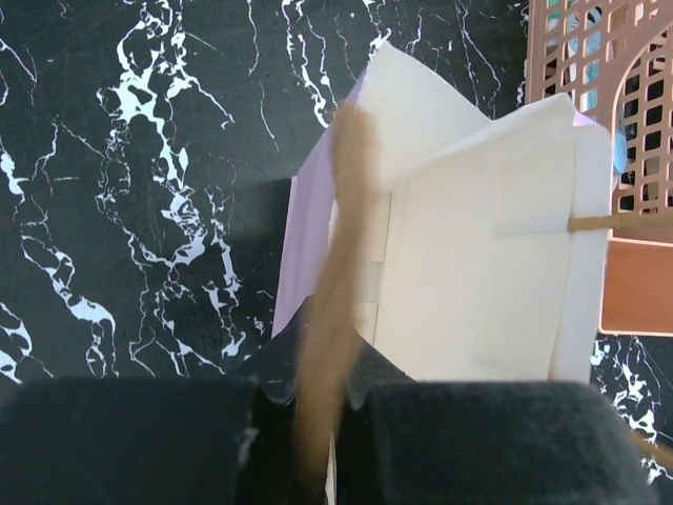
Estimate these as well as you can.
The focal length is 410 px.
What's the distance from my viewpoint to point 212,107 (inches)? Return JSON. -> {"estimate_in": 12.1}
What distance separates point 669,262 from the camera (inches)? Return JSON. -> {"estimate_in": 12.0}
Estimate the distance from the camera to point 246,219. Use inches. Return JSON. -> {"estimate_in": 12.2}
Estimate the distance from the camera to point 318,46. Use inches. Return JSON. -> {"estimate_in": 12.7}
What depth would a depth sensor at the camera report for point 48,226 (inches)? Return JSON. -> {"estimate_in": 11.2}
Tell me whether point 138,219 is closer to the camera than point 467,95. Return JSON. -> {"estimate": true}
Now find how far point 318,46 is from point 212,107. Use inches. Return JSON. -> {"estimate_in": 3.8}
